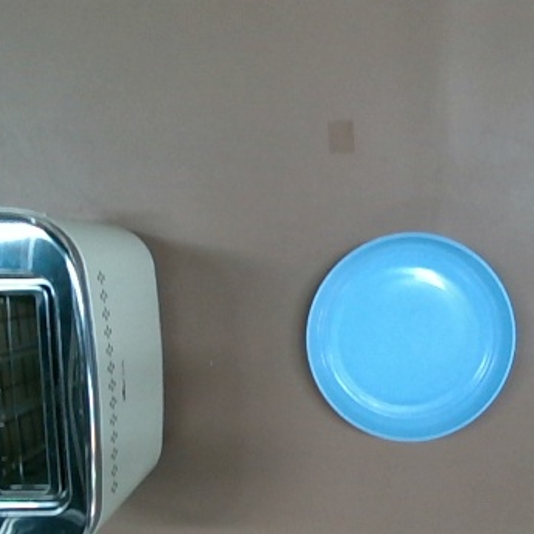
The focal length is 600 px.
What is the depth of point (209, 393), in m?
0.595
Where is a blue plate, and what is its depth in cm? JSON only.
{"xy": [410, 328], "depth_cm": 58.4}
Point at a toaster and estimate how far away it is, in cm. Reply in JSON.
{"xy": [53, 301], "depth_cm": 40.0}
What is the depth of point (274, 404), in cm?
59.8
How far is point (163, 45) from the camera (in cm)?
55.1
